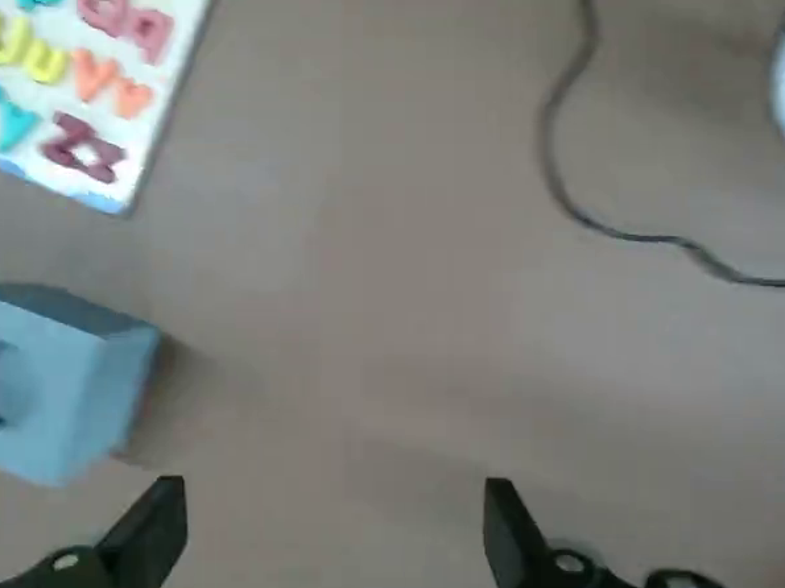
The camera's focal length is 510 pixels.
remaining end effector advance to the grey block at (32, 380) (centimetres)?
12.7 centimetres

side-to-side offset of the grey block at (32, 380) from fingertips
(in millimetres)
left by 181 millimetres

